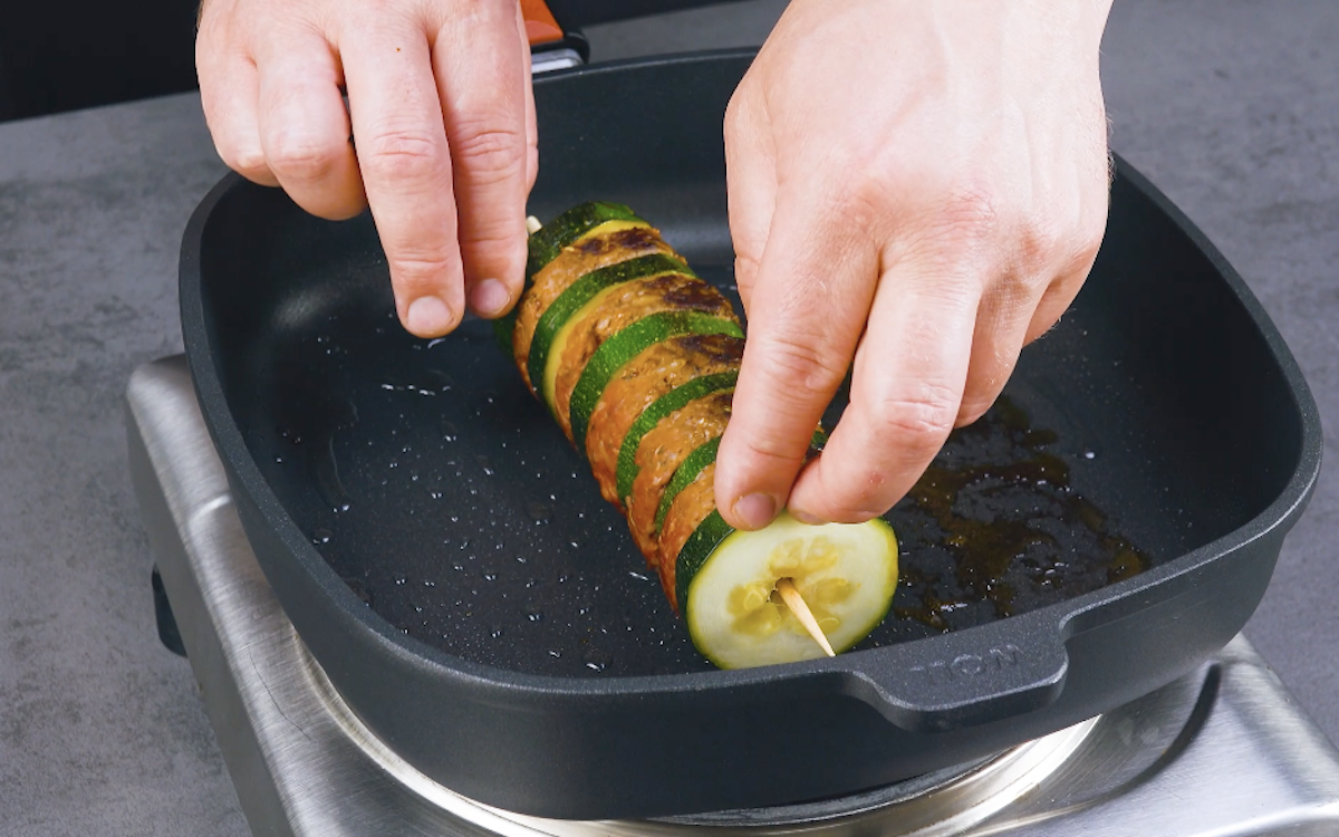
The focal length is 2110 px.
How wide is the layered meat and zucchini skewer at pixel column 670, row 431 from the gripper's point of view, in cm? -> Approx. 4.9 centimeters
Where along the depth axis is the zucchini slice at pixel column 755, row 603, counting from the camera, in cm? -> Approx. 49.8 centimeters
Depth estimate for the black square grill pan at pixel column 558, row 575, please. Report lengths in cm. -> Approx. 54.3 centimeters
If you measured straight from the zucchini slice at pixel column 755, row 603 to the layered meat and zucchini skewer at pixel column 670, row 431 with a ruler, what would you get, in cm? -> Approx. 5.1 centimeters
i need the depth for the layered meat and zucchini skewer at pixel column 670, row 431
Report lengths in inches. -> Approx. 20.6 inches
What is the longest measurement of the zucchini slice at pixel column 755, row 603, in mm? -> Approx. 51 millimeters
